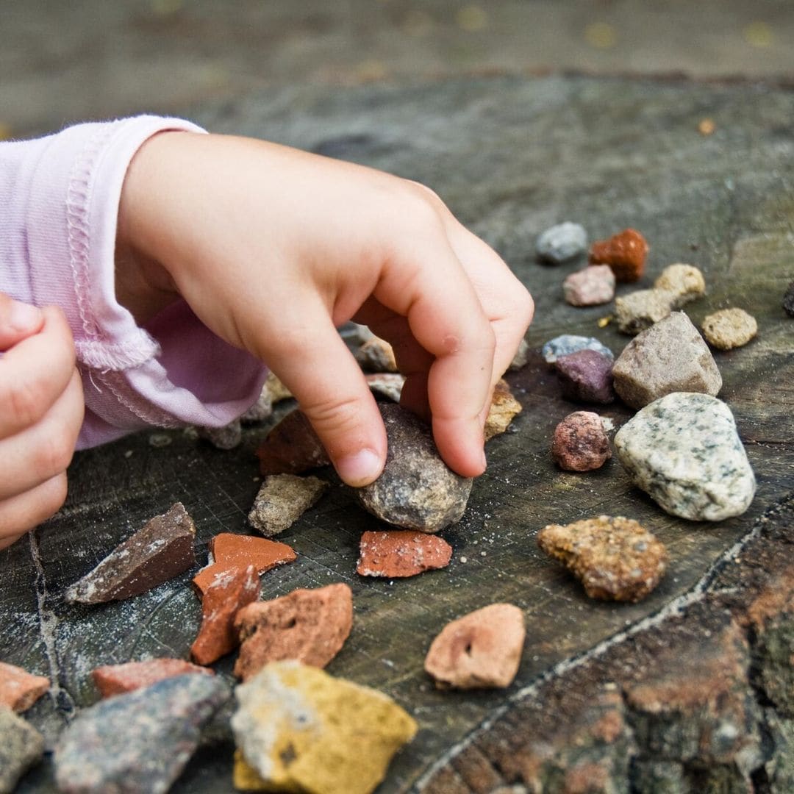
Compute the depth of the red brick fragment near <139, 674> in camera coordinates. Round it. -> 29 cm
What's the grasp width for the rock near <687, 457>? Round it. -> 4 cm
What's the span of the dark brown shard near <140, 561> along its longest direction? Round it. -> 4 cm
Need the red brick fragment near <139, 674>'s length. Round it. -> 3 cm
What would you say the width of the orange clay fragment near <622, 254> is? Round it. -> 2 cm
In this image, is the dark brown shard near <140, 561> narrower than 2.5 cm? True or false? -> True
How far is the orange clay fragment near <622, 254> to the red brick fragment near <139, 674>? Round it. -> 24 cm
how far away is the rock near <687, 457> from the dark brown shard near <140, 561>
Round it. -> 14 cm
